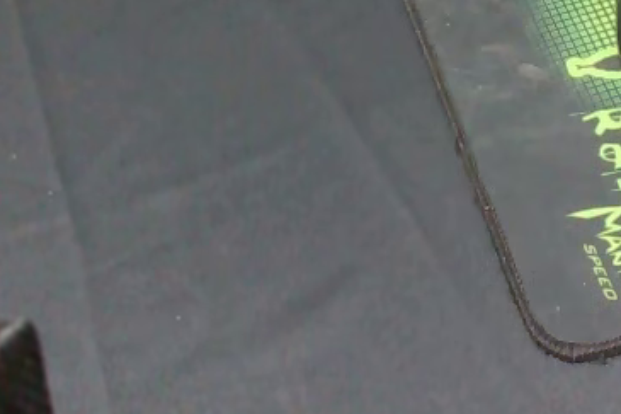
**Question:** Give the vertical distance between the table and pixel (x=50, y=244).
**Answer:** It's 0.0 cm up.

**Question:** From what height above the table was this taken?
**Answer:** It's 35.0 cm up.

